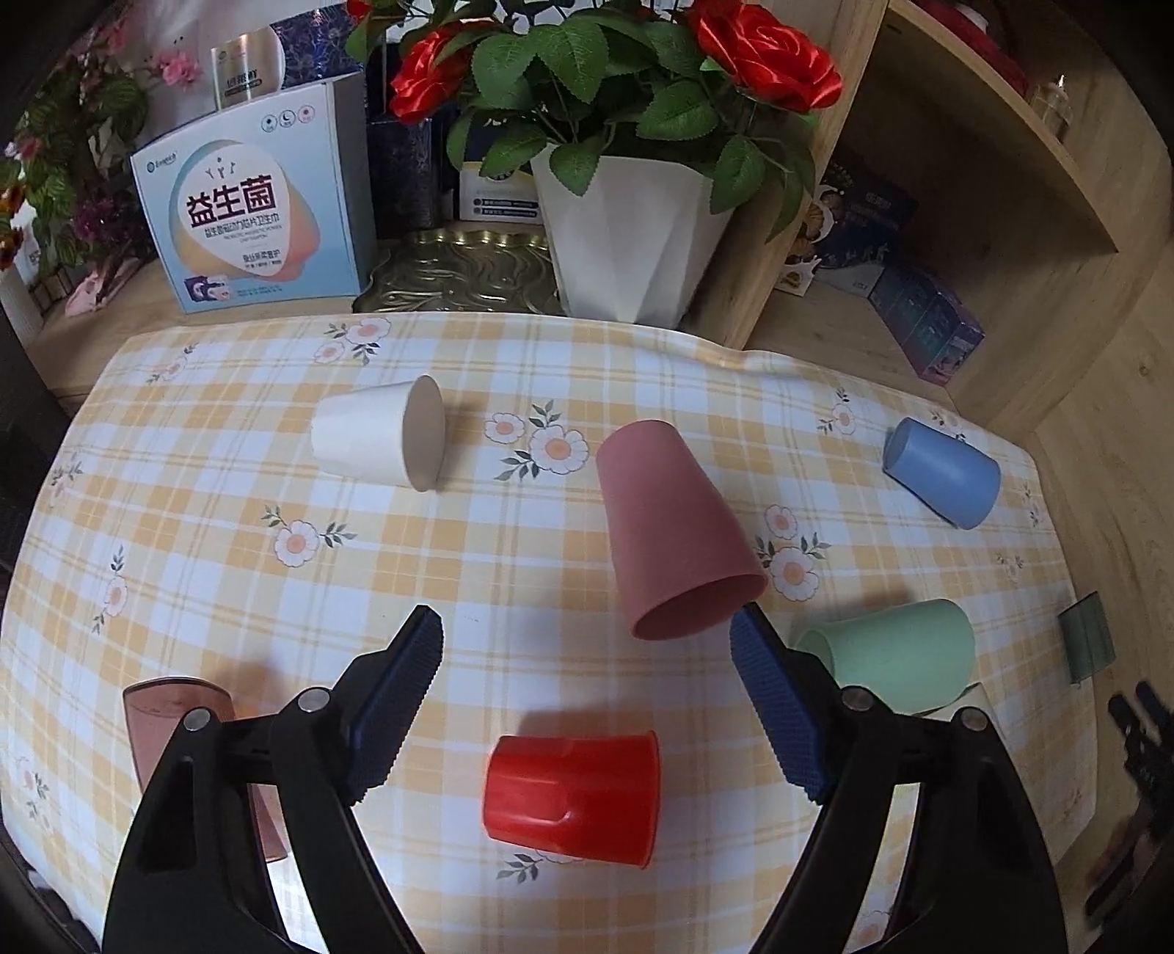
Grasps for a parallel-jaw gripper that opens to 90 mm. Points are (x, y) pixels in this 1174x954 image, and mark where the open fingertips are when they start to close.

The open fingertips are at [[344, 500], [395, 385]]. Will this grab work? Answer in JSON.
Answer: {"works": true}

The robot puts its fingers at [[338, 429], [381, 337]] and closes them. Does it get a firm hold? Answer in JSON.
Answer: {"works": false, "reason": "finger_hits_object"}

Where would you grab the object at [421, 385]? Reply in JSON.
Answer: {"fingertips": [[310, 420], [449, 418]]}

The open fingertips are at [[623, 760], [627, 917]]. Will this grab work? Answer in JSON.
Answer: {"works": false, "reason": "finger_hits_object"}

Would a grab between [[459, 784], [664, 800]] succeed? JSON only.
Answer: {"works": true}

